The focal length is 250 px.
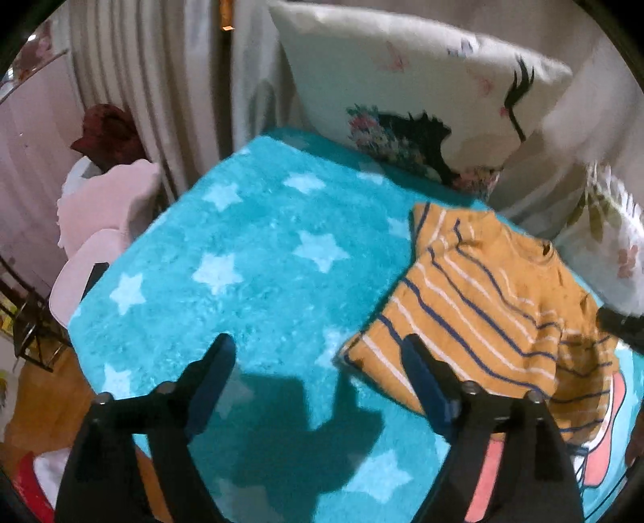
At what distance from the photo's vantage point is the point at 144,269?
22.9cm

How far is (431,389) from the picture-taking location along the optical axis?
7.7 centimetres

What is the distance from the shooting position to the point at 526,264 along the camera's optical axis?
0.852 feet

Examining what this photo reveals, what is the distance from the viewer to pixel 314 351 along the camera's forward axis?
199mm

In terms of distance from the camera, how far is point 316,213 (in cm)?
28.6

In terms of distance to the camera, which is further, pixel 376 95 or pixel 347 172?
pixel 347 172

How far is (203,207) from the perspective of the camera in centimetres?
27.7

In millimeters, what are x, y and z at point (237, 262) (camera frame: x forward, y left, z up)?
(243, 82, 6)

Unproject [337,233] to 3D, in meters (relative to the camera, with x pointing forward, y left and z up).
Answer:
(0.271, -0.020, 0.039)

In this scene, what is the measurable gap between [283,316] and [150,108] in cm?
77.8

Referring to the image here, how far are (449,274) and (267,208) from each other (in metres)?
0.21

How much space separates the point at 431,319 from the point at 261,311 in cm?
15.0

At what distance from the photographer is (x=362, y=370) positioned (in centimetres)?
19.2

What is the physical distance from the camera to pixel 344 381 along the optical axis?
187 millimetres

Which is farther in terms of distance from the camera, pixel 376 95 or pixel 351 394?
pixel 376 95

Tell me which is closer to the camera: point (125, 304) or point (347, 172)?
point (125, 304)

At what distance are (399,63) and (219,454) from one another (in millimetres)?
400

